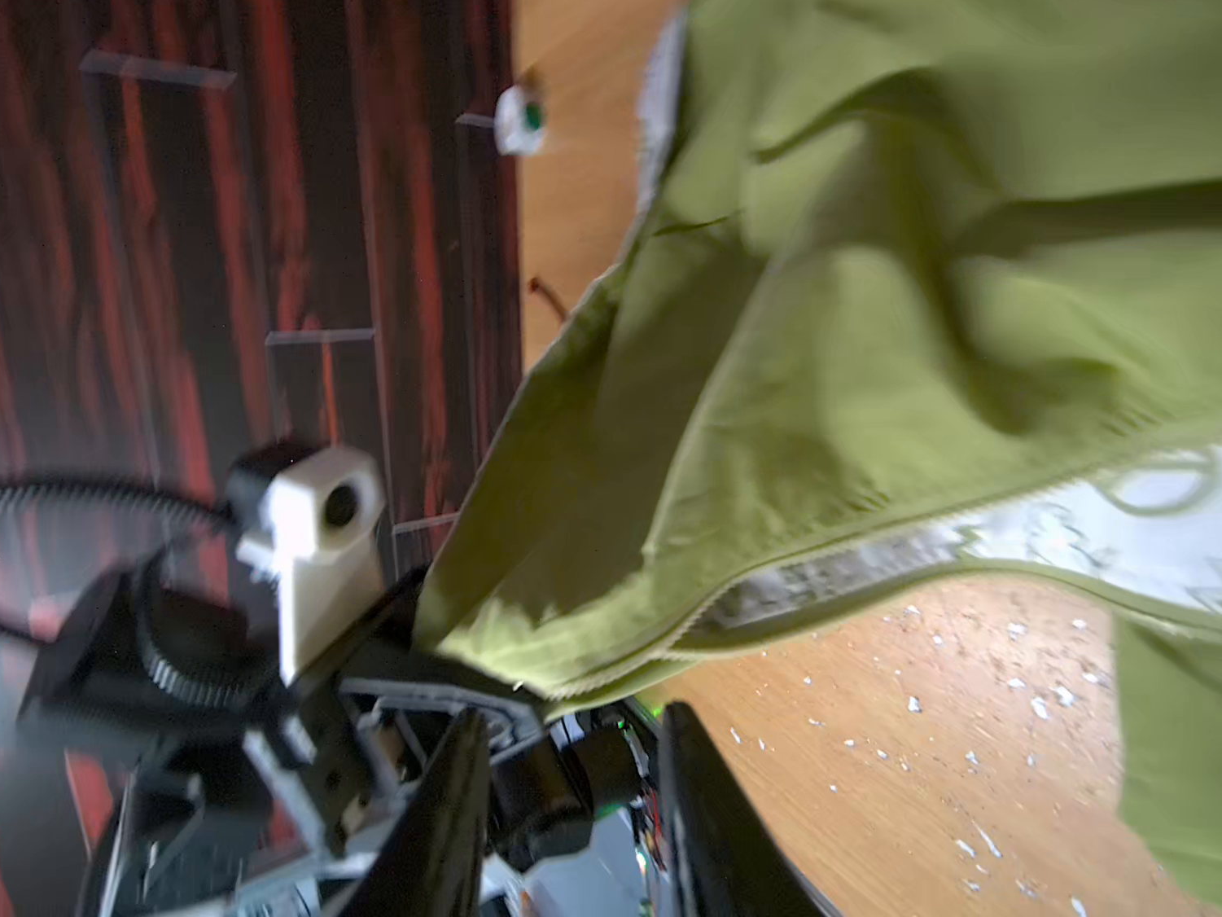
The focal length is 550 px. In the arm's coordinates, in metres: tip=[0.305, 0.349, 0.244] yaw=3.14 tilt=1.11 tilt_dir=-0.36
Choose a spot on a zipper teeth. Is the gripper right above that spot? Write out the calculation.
Zipper teeth: at (667, 640)
Going straight down, the gripper lands at: (1093, 527)
Offset right in the image ≈ -0.043 m
Offset up in the image ≈ -0.019 m
Image right, in the arm's axes = (cos(yaw), sin(yaw)) = (cos(3.14), sin(3.14)) = (-1.000, 0.002)
Image up, in the arm's axes = (-sin(yaw), cos(yaw)) = (-0.002, -1.000)
Move = offset right × image right + offset up × image up = -0.043 × (-1.000, 0.002) + (-0.019) × (-0.002, -1.000) = (0.043, 0.019) m
Target = tip + move = (0.305, 0.349) + (0.043, 0.019) = (0.348, 0.368) m
Distance to move = √(0.043² + 0.019²) = 0.047 m
Lined up (within 0.02 m)? 0.047 ≥ 0.02, so no
